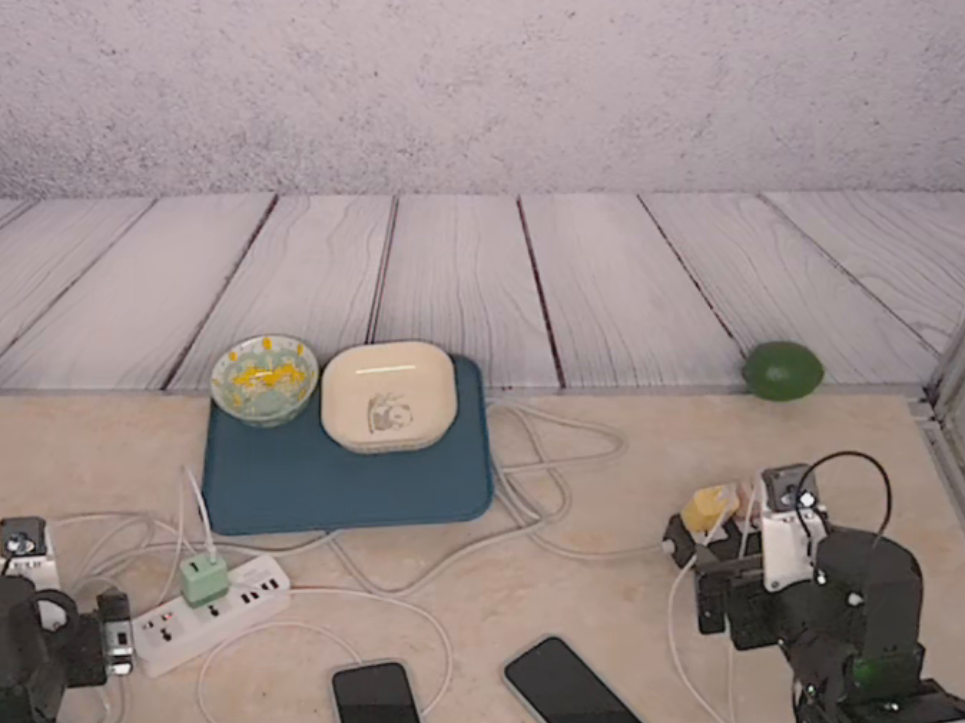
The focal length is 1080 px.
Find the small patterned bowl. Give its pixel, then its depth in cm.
(261, 380), 121.0 cm
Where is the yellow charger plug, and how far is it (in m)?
(708, 508), 1.047 m
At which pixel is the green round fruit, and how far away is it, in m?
(778, 370), 1.203 m
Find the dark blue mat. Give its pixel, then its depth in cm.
(288, 476), 114.3 cm
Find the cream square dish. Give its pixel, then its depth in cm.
(390, 395), 119.4 cm
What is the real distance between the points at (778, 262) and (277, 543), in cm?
60.4
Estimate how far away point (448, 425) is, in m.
1.13
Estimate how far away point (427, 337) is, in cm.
121.2
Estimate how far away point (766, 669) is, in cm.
101.8
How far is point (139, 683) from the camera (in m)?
1.00
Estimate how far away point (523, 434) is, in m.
1.19
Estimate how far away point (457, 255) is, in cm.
113.7
